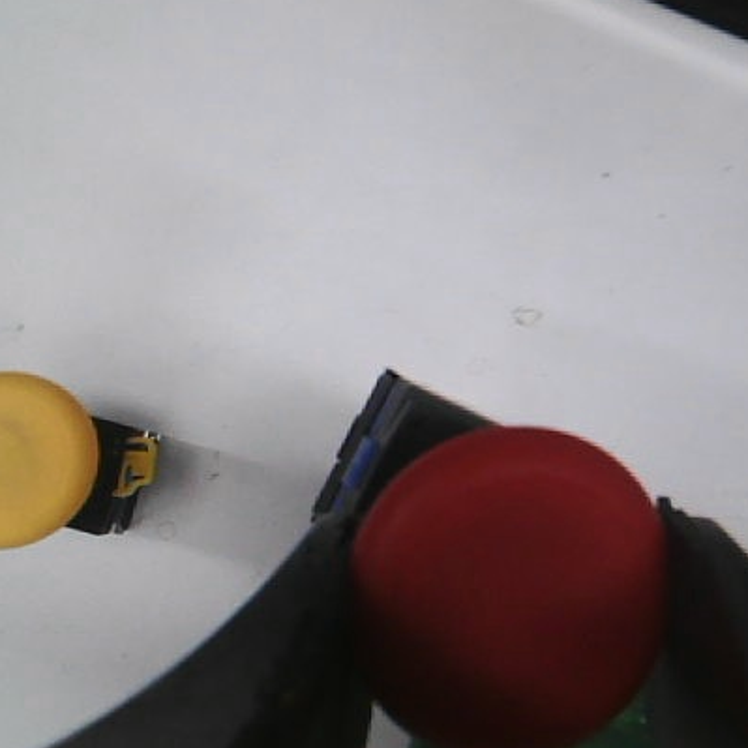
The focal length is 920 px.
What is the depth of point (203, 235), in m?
0.28
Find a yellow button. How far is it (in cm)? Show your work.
Position in the image: (2, 454)
Edges: (3, 374), (3, 546)
Apparent size = 546 - 374 = 172 px
Physical size ≈ 3.7 cm
Depth = focal length * physical size / apparent size = 920 * 3.7 / 172 = 19.8 cm
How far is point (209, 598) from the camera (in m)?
0.27
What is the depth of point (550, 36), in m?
0.31
